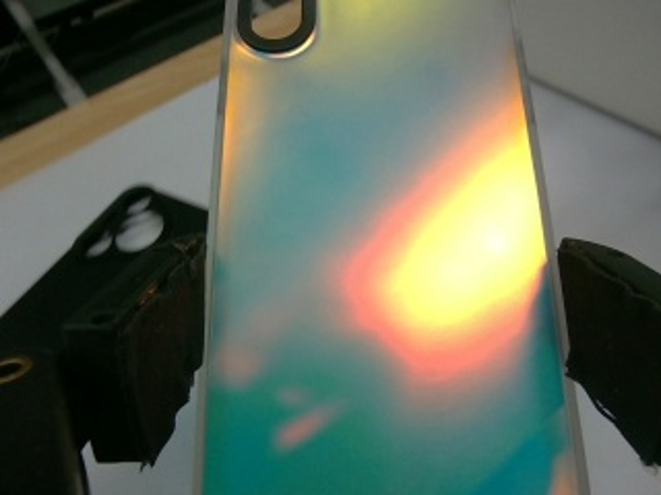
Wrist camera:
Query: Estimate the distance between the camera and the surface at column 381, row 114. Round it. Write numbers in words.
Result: four inches
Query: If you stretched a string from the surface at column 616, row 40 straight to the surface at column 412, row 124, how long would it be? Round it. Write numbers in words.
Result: ten inches
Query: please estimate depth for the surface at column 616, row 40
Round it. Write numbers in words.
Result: ten inches
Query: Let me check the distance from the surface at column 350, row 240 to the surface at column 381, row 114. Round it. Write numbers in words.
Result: one inch
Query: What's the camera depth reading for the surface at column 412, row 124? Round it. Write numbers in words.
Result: four inches
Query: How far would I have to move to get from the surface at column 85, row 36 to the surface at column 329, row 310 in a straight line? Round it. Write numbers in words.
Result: eighty-four inches
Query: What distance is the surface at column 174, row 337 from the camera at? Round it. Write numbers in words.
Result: three inches
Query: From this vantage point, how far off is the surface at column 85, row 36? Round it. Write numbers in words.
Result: seventy inches
